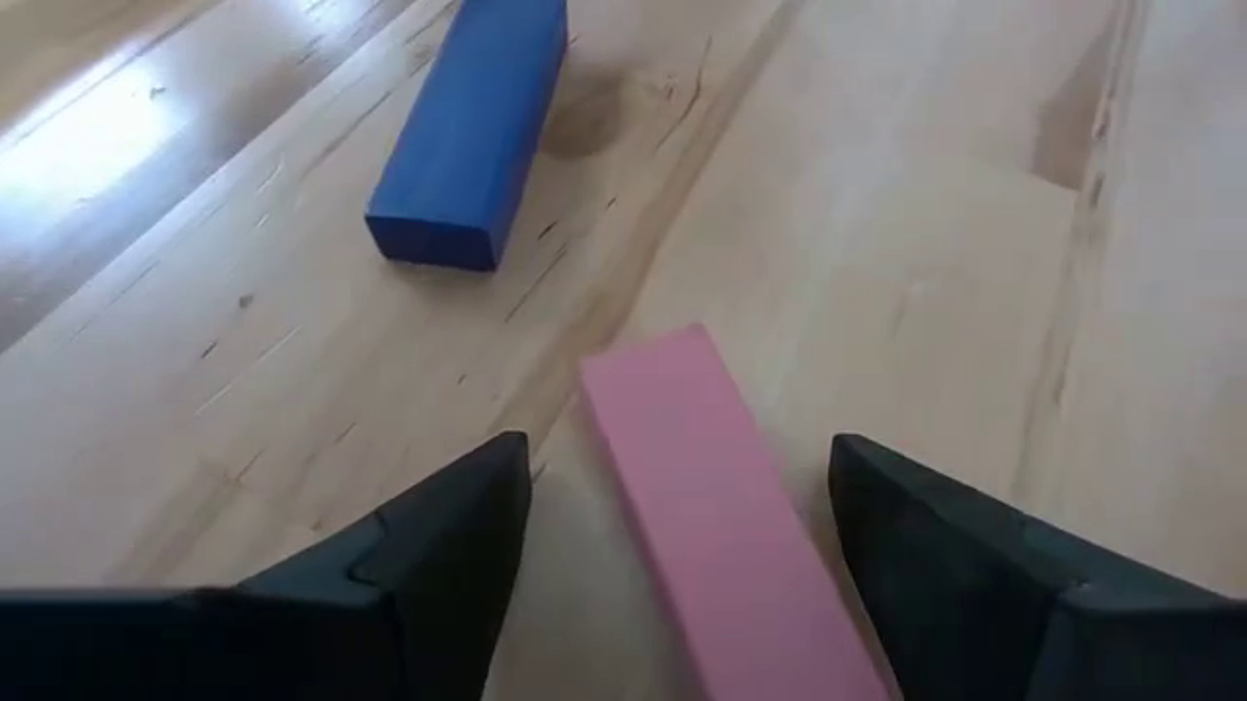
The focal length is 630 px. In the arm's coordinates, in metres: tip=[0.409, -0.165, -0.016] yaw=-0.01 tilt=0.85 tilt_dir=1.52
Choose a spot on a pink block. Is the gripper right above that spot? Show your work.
Pink block: pixel (755, 606)
Going straight down, the gripper lands at: (686, 466)
Gap right in the image ≈ 0.007 m
Gap up in the image ≈ -0.024 m
Image right, in the arm's axes = (cos(yaw), sin(yaw)) = (cos(-0.01), sin(-0.01)) = (1.000, -0.010)
Image up, in the arm's axes = (-sin(yaw), cos(yaw)) = (0.010, 1.000)
Move = gap right × image right + gap up × image up = 0.007 × (1.000, -0.010) + (-0.024) × (0.010, 1.000) = (0.007, -0.024) m
Goal = tip + move = (0.409, -0.165) + (0.007, -0.024) = (0.416, -0.189) m
Distance to move = √(0.007² + (-0.024)²) = 0.025 m
Lined up (within 0.02 m)? 0.025 ≥ 0.02, so no
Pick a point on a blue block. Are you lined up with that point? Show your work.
Blue block: pixel (443, 205)
Going straight down, the gripper lands at: (686, 466)
Gap right in the image ≈ -0.043 m
Gap up in the image ≈ 0.040 m
Image right, in the arm's axes = (cos(yaw), sin(yaw)) = (cos(-0.01), sin(-0.01)) = (1.000, -0.010)
Image up, in the arm's axes = (-sin(yaw), cos(yaw)) = (0.010, 1.000)
Move = gap right × image right + gap up × image up = -0.043 × (1.000, -0.010) + 0.040 × (0.010, 1.000) = (-0.043, 0.040) m
Goal = tip + move = (0.409, -0.165) + (-0.043, 0.040) = (0.366, -0.125) m
Distance to move = √((-0.043)² + 0.040²) = 0.059 m
Lined up (within 0.02 m)? 0.059 ≥ 0.02, so no
